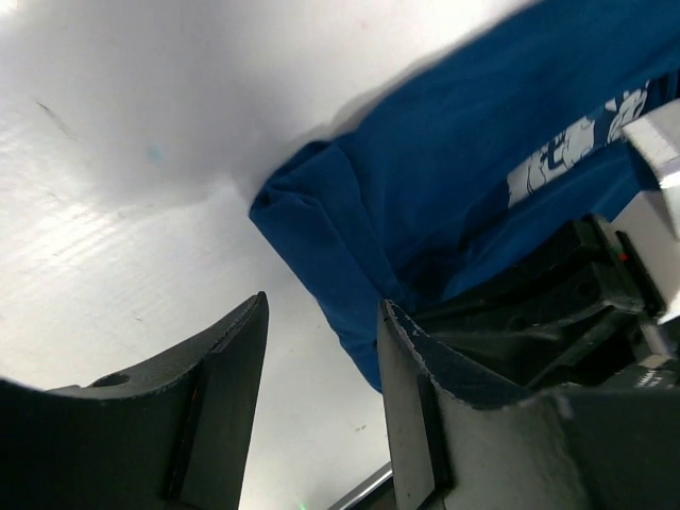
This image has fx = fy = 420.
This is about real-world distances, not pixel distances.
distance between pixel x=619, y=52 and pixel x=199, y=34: 24.7 cm.
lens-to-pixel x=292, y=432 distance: 30.3 cm.
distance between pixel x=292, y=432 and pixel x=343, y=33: 26.0 cm.
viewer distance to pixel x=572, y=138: 28.1 cm.
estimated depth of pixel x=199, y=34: 15.2 cm.
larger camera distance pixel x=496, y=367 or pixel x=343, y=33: Pixel x=496, y=367.
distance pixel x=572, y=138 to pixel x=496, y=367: 16.9 cm.
